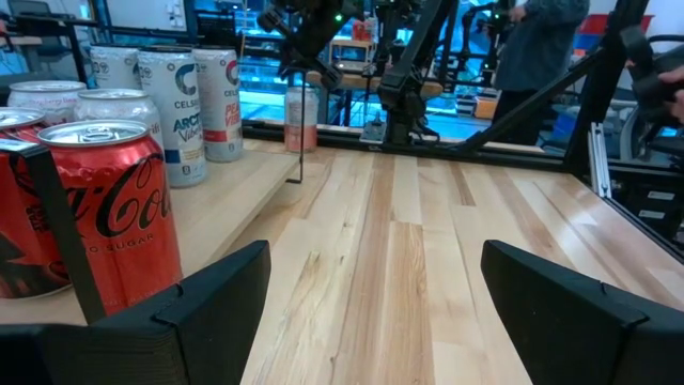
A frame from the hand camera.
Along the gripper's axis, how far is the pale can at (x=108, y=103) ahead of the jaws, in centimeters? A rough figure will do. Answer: 20 centimeters
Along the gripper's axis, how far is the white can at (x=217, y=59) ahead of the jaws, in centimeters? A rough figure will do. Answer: 36 centimeters
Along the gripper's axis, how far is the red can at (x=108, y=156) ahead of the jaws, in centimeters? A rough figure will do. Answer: 9 centimeters
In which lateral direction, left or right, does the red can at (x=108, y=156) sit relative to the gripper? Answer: left
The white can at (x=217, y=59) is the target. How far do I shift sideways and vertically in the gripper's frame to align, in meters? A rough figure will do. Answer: 0.17 meters left, 0.07 meters up
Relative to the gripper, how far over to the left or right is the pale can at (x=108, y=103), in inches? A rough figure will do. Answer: 8 inches left
